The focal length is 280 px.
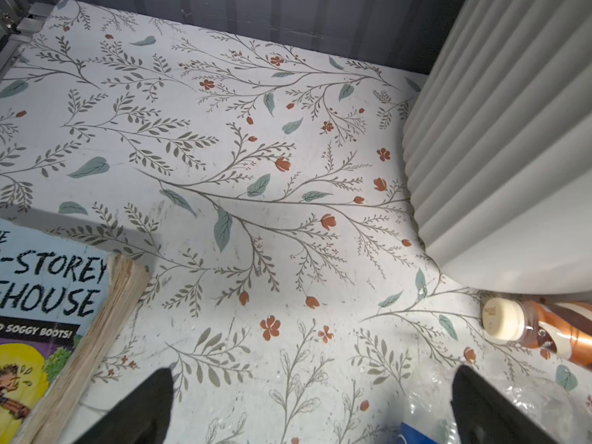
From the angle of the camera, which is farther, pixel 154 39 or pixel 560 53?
pixel 154 39

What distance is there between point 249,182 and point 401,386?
0.21 m

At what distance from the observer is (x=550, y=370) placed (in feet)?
0.79

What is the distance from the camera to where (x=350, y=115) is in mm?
335

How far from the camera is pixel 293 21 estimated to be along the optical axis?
1.224 ft

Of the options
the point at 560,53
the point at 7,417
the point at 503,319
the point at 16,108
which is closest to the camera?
the point at 560,53

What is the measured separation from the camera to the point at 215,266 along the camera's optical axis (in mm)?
243

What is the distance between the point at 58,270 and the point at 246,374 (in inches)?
5.74

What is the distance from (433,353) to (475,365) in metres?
0.04

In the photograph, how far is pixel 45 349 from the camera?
180 mm

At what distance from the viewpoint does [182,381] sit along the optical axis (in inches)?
8.17

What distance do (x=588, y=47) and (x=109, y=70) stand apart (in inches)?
15.34

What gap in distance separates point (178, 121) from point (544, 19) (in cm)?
29.5

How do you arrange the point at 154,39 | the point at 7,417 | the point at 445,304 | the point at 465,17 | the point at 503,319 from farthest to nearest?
the point at 154,39, the point at 445,304, the point at 503,319, the point at 465,17, the point at 7,417

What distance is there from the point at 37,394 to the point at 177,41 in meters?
0.34

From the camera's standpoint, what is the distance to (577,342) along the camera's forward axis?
0.696 feet

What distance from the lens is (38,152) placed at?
0.875ft

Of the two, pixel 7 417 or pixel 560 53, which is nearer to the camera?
pixel 560 53

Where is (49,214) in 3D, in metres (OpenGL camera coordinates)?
(-0.203, 0.006, -0.245)

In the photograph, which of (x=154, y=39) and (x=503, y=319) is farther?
(x=154, y=39)

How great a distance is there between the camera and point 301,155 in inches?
11.93

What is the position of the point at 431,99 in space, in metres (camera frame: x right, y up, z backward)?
(0.121, 0.101, -0.243)

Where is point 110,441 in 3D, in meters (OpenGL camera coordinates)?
(-0.043, -0.048, -0.069)
